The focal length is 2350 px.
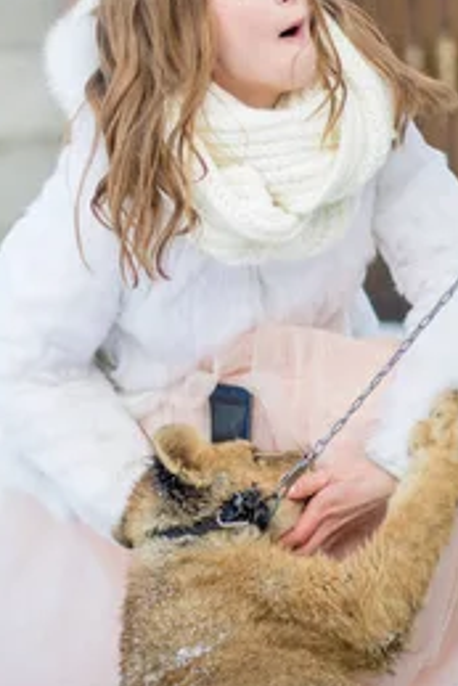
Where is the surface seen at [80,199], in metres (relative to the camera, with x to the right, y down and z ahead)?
(-0.20, -0.19, 3.09)

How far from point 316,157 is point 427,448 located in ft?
1.34

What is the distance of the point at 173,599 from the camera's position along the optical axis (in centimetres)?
281

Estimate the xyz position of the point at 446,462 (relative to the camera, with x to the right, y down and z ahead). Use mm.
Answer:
(264, 144, 2897)

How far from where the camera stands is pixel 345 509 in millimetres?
2936

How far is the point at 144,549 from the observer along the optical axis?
9.48 ft

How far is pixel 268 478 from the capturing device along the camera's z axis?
2.90 m

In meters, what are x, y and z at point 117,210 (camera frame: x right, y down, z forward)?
(-0.14, -0.17, 3.04)

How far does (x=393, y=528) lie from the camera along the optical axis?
2.82 metres

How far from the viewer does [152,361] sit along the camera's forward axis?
319 cm

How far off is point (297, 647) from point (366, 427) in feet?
1.30

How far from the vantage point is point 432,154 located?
3268mm

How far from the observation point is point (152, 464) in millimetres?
2956

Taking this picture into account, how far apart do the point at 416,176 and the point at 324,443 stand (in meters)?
0.49

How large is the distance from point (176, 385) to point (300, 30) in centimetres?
51

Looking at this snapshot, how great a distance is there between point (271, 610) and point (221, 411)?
41cm

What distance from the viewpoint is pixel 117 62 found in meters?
3.10

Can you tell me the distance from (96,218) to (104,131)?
120 mm
